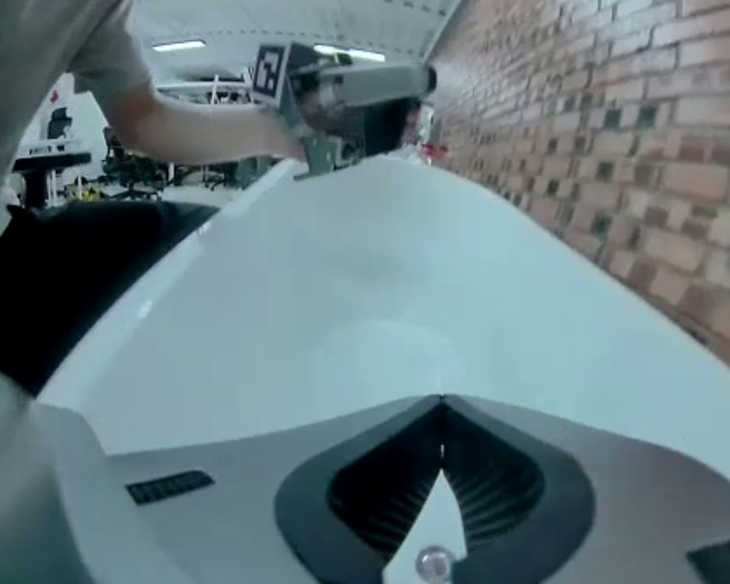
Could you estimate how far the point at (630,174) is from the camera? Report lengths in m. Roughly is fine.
0.30m

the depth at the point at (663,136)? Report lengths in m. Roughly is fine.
0.21m

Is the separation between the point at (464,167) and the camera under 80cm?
no

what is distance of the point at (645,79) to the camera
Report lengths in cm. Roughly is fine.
21cm

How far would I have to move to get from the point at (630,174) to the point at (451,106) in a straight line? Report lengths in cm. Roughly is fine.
161cm

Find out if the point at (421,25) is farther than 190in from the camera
no

